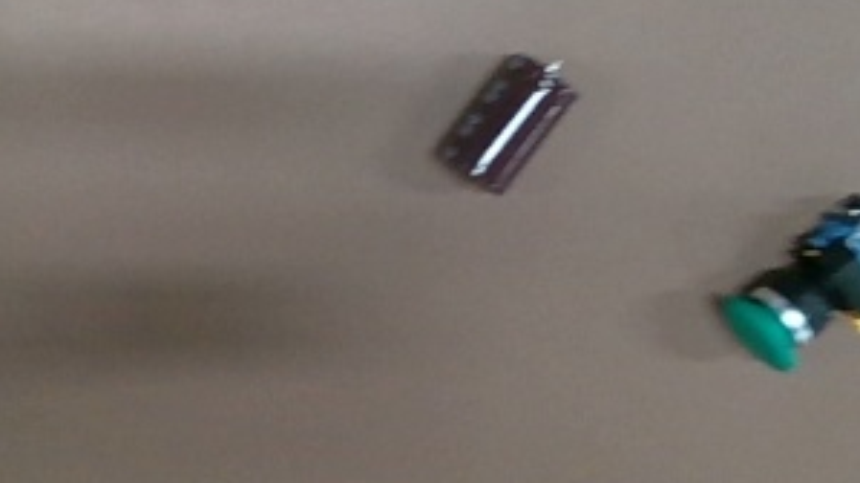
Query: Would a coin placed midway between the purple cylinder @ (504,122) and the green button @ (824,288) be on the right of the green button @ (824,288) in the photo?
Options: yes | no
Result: no
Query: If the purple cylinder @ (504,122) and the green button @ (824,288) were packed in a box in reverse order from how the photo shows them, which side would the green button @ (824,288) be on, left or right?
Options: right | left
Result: left
